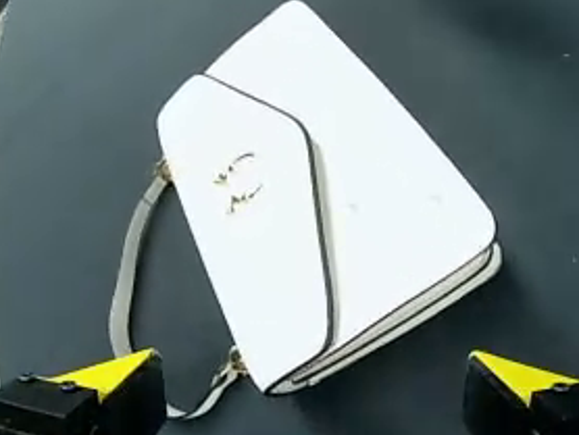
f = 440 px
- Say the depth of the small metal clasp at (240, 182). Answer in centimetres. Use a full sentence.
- Looking through the camera, the small metal clasp at (240, 182) is about 23.1 cm away.
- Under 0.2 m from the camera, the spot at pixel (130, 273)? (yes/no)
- no
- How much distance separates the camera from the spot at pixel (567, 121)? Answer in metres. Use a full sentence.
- In this image, the depth of the spot at pixel (567, 121) is roughly 0.220 m.
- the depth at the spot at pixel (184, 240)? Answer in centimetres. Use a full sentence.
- The distance from the camera to the spot at pixel (184, 240) is 31.1 cm.
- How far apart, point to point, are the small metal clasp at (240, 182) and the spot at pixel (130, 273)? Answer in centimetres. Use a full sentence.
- A straight line from the small metal clasp at (240, 182) to the spot at pixel (130, 273) would be 14.5 cm long.
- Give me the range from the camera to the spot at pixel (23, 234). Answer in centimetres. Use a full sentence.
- The distance between the lens and the spot at pixel (23, 234) is 41.5 cm.
